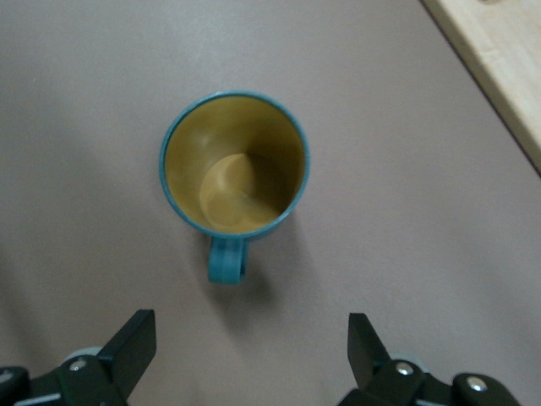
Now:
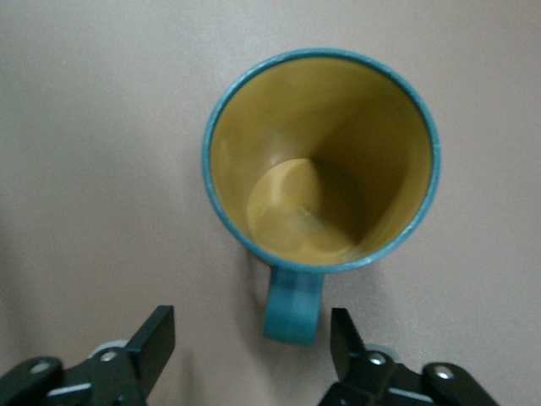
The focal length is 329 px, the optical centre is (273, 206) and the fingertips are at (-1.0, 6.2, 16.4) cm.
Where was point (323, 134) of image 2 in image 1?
[250, 137]
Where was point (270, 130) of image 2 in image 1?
[209, 140]
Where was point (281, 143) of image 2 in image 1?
[220, 145]
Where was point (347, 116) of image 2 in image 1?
[262, 127]
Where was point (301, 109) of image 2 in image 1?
[229, 124]
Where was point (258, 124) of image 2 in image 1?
[199, 139]
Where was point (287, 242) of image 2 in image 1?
[231, 218]
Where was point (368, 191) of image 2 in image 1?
[288, 175]
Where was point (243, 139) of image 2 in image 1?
[189, 149]
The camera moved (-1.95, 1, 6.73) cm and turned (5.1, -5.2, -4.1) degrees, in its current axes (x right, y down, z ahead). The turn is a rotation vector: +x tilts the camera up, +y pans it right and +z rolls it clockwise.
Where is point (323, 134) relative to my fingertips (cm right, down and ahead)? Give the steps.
Match in image 1: (250, 137)
Lens distortion: small
With the camera's turn undone = (250, 137) rotated by (-5.1, 5.2, 4.1) degrees = (284, 167)
Disparity in x = 284 - 323 = -39 px
Pixels from centre = 284 - 273 = 11 px
Depth = (focal length * move right - pixels from centre * move ahead) / disparity = (329 * (-1.95) - 11 * 6.73) / (-39) = (-641.55 - 74.03) / (-39) = -715.58 / (-39) = 18.3 cm
Right of the camera = (x - centre x) * depth / focal length = (323 - 273) * 18.3 / 329 = 2.8 cm
Down from the camera = (y - centre y) * depth / focal length = (134 - 206) * 18.3 / 329 = -4.0 cm
From the fingertips = (right, down, depth) - fingertips = (2.8, -4.0, 18.3) - (-1.0, 6.2, 16.4) = (3.8, -10.2, 1.9) cm
If I closed now, would that point be between the fingertips? no
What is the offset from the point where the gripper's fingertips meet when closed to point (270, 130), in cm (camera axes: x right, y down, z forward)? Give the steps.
Match in image 1: (209, 140)
Lens distortion: small
With the camera's turn undone = (209, 140) rotated by (-5.1, 5.2, 4.1) degrees = (244, 167)
Disparity in y = 167 - 130 = 37 px
Pixels from centre = 167 - 206 = -39 px
Depth = (focal length * move down - pixels from centre * move ahead) / disparity = (329 * 1 - (-39) * 6.73) / 37 = (329 - (-262.47)) / 37 = 591.47 / 37 = 16.0 cm
Right of the camera = (x - centre x) * depth / focal length = (270 - 273) * 16.0 / 329 = -0.1 cm
Down from the camera = (y - centre y) * depth / focal length = (130 - 206) * 16.0 / 329 = -3.7 cm
From the fingertips = (right, down, depth) - fingertips = (-0.1, -3.7, 16.0) - (-1.0, 6.2, 16.4) = (0.9, -9.9, -0.4) cm
If I closed now, would that point be between the fingertips? no
